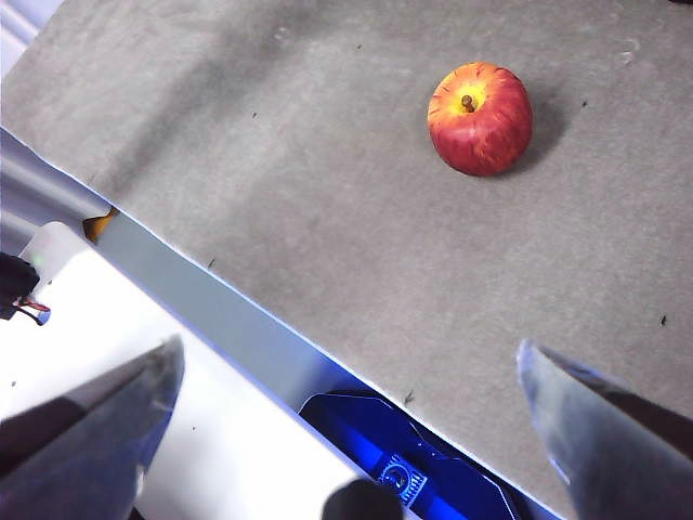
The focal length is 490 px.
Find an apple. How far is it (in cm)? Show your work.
Position in the image: (480, 111)
Endpoints: (480, 62), (480, 176)
Span in pixels = 176 - 62 = 114 px
Actual span ≈ 7.6 cm
Distance from the camera = focal length * actual span / span in pixels = 490 * 7.6 / 114 = 32.7 cm
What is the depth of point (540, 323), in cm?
31.9
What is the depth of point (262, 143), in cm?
47.5
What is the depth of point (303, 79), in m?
0.486
